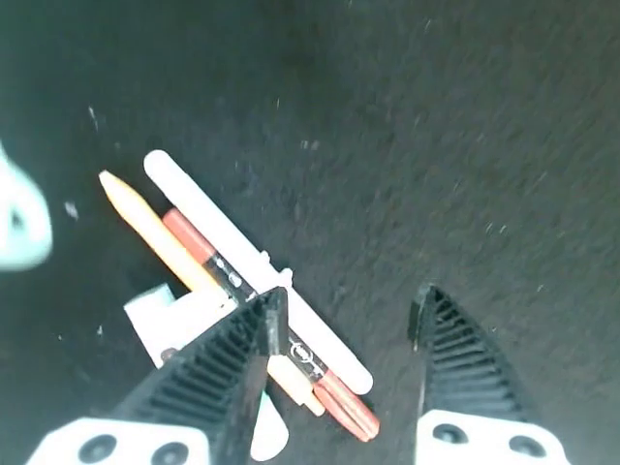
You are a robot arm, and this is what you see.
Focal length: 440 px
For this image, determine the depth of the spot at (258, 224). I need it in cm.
About 21.4 cm.
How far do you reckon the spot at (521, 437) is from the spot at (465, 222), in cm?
About 15.5 cm.
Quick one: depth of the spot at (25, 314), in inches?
About 8.5 in.
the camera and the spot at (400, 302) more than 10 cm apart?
Yes.
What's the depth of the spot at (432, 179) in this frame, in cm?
About 21.5 cm.
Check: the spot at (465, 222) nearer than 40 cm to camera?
Yes.
